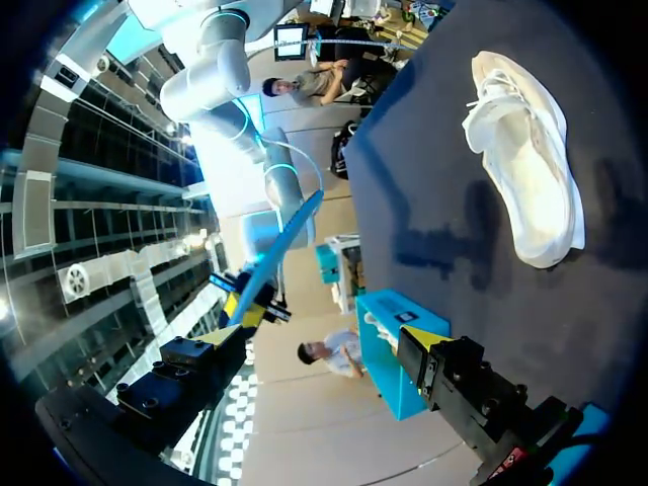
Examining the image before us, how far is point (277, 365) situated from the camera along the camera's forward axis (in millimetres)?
2346

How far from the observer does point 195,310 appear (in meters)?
5.206

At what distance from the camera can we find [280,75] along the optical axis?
1.763 meters

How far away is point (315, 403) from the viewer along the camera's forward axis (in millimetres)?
1806

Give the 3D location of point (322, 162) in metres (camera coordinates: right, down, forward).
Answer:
(0.003, -0.912, 2.160)

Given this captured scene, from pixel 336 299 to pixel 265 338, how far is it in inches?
43.79

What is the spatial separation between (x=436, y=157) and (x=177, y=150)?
22.664 feet

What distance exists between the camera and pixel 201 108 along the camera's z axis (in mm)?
305

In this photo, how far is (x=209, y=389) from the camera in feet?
0.196

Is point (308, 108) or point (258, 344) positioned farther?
point (258, 344)

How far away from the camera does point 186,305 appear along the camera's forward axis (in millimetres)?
4984

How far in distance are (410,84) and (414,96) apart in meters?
0.037

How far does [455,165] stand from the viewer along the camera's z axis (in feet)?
1.108

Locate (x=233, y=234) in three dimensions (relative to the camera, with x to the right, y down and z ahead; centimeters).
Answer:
(-102.6, -15.8, 232.6)

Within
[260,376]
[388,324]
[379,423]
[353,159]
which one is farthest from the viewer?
[260,376]

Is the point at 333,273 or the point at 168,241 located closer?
the point at 333,273

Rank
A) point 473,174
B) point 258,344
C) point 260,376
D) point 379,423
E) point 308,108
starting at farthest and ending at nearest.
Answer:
point 258,344 → point 260,376 → point 308,108 → point 379,423 → point 473,174

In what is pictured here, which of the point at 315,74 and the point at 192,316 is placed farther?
the point at 192,316

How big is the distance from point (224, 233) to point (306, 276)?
1.118 m

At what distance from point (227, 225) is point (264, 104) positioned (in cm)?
138.2

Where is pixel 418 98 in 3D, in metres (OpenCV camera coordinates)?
(0.223, -0.345, 0.369)

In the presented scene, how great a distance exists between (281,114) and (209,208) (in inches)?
219.46

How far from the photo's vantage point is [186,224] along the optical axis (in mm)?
5806
